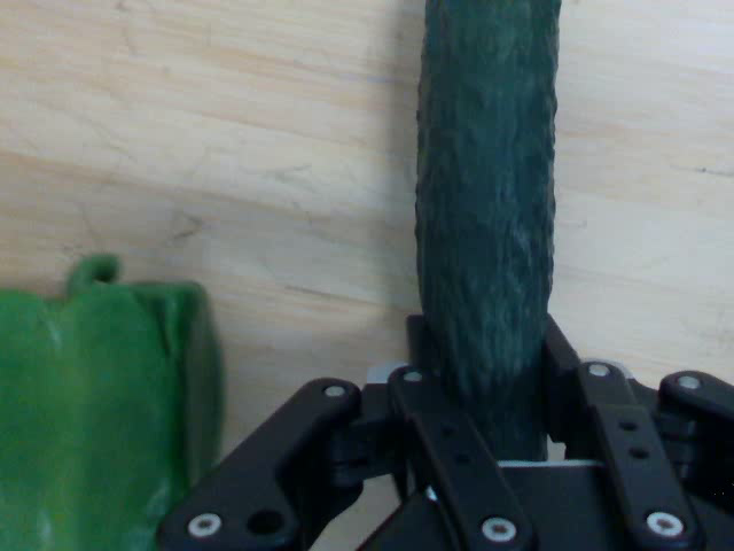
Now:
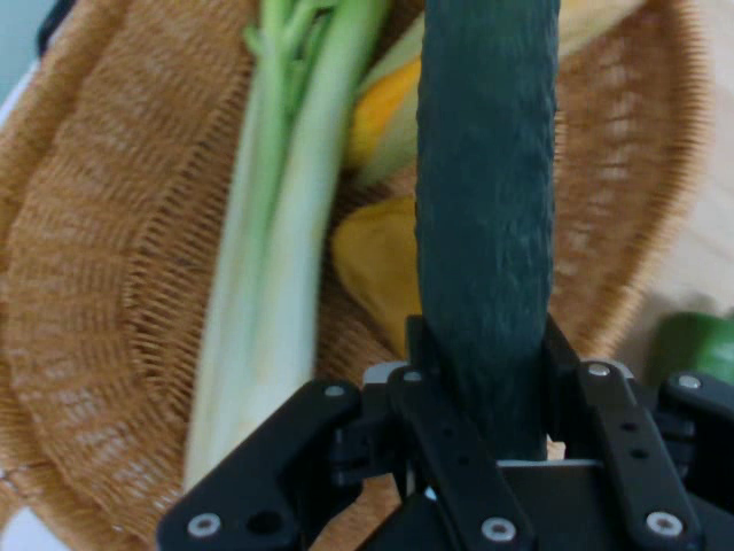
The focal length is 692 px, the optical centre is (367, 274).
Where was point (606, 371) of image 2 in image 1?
on the gripper
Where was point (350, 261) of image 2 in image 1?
out of view
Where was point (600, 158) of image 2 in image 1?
out of view
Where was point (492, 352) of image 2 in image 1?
moved
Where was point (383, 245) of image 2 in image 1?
out of view
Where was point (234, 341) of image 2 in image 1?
out of view
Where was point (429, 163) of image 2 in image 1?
moved
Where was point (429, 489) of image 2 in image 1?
on the gripper
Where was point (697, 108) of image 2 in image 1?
out of view
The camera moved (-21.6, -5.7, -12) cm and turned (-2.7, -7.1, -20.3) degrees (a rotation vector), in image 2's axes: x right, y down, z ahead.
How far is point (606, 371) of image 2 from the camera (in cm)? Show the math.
Same point in image 1: it moves with the camera, so can't triangulate
Depth by eye: about 14.9 cm
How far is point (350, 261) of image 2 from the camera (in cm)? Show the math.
Same point in image 1: out of view, so can't triangulate
Depth by eye: about 31.3 cm
